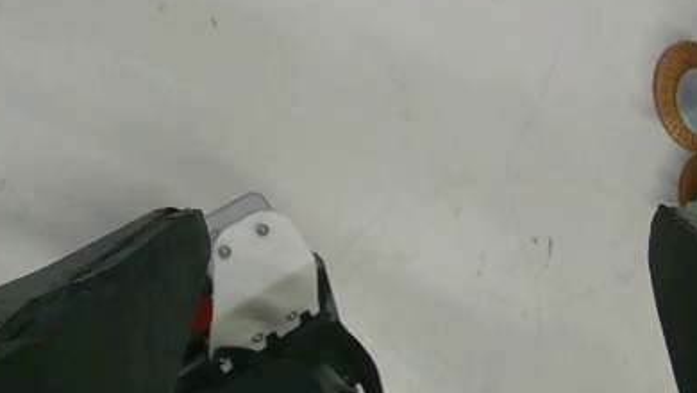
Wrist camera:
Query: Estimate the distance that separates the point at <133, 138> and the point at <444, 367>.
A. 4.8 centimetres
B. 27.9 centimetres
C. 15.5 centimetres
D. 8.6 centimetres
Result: B.
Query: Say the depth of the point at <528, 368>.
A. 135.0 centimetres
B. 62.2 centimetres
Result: B.
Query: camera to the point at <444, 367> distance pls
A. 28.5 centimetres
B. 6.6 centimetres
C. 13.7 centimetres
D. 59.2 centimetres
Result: D.
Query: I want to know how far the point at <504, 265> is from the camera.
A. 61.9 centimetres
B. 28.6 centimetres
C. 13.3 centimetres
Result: A.
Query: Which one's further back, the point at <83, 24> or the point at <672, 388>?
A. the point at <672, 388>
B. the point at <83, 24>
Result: A.
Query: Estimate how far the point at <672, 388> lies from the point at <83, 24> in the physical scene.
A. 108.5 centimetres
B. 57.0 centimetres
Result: B.
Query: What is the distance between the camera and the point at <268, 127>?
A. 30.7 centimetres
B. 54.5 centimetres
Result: B.
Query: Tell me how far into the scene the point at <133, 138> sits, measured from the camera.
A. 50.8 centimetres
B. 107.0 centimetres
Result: A.
